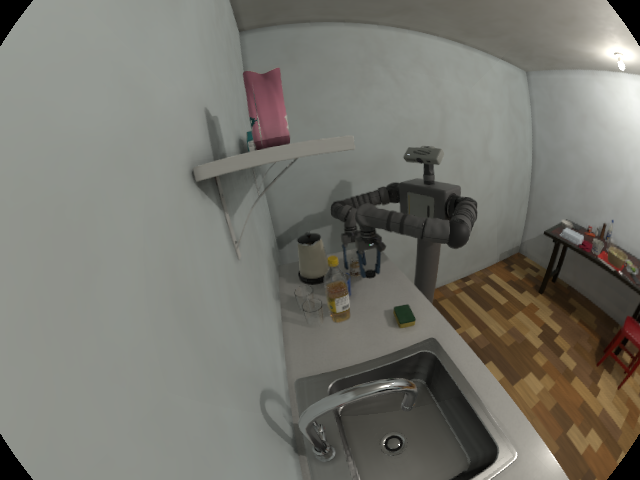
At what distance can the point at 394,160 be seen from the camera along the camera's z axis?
156.8 centimetres

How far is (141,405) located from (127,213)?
0.142 m

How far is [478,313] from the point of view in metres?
1.714

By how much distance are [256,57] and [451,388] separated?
6.425 feet

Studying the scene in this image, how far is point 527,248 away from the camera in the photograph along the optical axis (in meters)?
2.207

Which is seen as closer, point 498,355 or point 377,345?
point 377,345

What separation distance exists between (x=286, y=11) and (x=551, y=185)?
3195 mm

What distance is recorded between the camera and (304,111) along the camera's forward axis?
1.323 meters

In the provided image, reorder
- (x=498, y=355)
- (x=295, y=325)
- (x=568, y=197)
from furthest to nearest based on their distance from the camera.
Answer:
(x=568, y=197)
(x=498, y=355)
(x=295, y=325)

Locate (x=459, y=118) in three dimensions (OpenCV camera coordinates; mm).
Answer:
(1221, -1063, 1508)

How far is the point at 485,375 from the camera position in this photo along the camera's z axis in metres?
0.480

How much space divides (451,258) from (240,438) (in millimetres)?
2393

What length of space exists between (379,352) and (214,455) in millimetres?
655

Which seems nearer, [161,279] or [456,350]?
[161,279]

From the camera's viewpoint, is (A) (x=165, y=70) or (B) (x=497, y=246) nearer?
(A) (x=165, y=70)

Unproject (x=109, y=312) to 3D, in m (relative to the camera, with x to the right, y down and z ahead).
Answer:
(-0.133, 0.046, 0.093)

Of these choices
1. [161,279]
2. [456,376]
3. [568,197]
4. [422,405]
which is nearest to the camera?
[161,279]

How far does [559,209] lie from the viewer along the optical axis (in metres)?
1.581

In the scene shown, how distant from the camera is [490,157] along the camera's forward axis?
5.612 feet

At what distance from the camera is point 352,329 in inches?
31.59

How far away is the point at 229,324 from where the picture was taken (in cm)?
31.3

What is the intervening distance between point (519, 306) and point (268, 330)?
96.06 inches

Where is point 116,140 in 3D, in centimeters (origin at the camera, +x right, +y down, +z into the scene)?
(-16.2, -7.9, 11.5)
